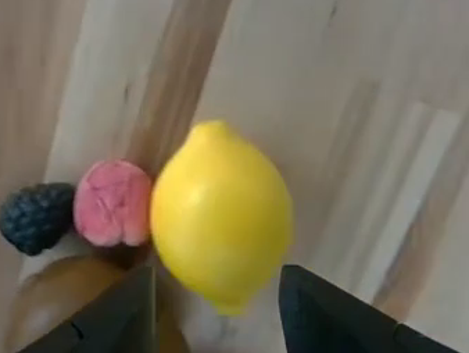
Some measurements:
Query: Someone directly in front of the camera, looking back at it, wants to face the pink raspberry. Should they turn right or left?
a) right b) left
Result: a
Query: To drag a selection box from the center of the blackberry to the center of the brown kiwi in top-origin pixel coordinates, would the y displacement be positive or negative?
a) positive b) negative
Result: a
Query: To list the yellow lemon after the blackberry when naming things across the image from one edge to the other, which edge, right or left, do you begin at?
a) right b) left
Result: b
Query: The brown kiwi would end up on which side, left or right, if the picture were turned through 180°?
a) right b) left
Result: a
Query: If a zoomed-in crop is centered on the yellow lemon and I want it on the pink raspberry instead, which way do I slide the crop, left or right?
a) left b) right
Result: a
